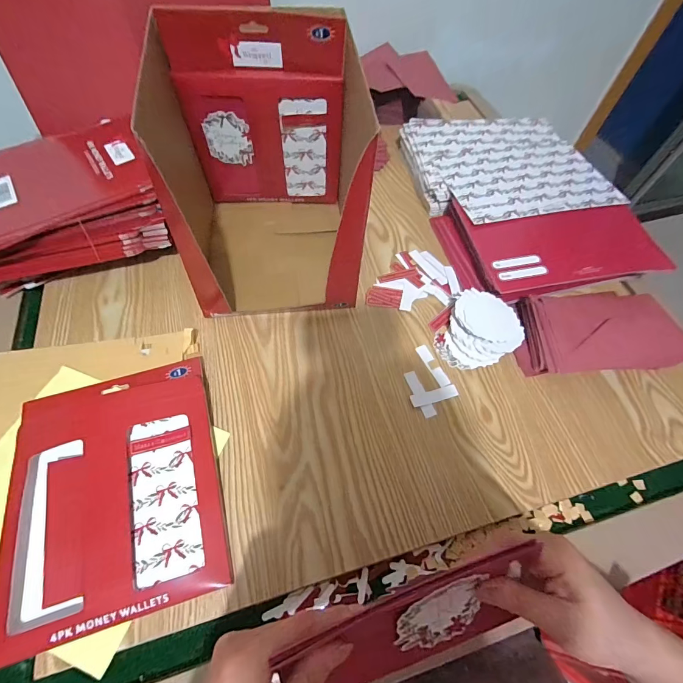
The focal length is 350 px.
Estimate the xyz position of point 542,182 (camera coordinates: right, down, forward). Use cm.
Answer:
(30.1, -23.8, 52.6)

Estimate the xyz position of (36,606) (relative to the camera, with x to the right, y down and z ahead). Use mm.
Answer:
(-256, 223, 295)

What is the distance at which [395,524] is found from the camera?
0.345 metres

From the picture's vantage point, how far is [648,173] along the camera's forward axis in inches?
52.70

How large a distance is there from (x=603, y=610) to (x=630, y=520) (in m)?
0.411

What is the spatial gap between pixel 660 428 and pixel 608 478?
0.317 feet

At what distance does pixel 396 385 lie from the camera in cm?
42.0

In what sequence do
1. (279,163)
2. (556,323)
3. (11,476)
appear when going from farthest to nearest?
1. (279,163)
2. (556,323)
3. (11,476)

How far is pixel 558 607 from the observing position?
217mm

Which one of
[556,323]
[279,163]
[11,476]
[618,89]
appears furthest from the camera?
[618,89]

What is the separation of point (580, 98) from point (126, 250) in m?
1.194

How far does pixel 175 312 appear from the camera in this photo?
457 mm

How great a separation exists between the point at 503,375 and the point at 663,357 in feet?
0.655

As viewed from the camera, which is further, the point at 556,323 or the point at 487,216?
the point at 487,216

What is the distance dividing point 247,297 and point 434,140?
402 millimetres

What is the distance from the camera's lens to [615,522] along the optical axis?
526 millimetres

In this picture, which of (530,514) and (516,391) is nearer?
(530,514)

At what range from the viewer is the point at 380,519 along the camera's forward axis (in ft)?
1.139

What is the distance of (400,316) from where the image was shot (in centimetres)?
46.7

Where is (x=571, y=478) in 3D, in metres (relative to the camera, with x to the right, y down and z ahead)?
(0.244, 0.146, 0.372)

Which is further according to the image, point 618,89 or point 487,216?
point 618,89

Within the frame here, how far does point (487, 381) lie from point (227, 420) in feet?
1.010

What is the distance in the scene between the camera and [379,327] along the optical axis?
45.9 centimetres
